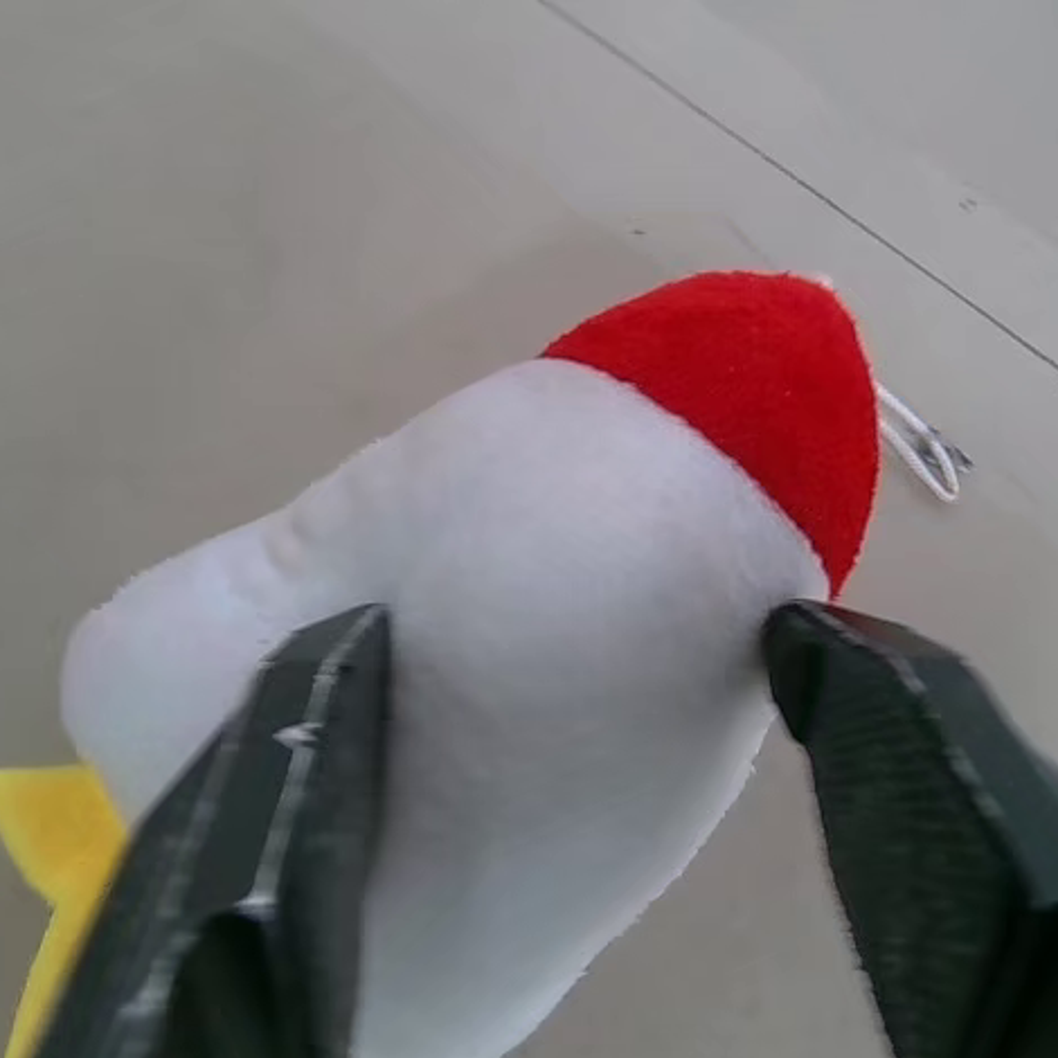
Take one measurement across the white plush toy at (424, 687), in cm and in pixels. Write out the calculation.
True span ≈ 6.5 cm
Opposite edges: (311, 489), (585, 966)
Span in the image = √((585 − 311)² + (966 − 489)²) = 550 px
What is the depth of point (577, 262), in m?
0.170
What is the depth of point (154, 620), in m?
0.105
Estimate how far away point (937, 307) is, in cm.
18.3
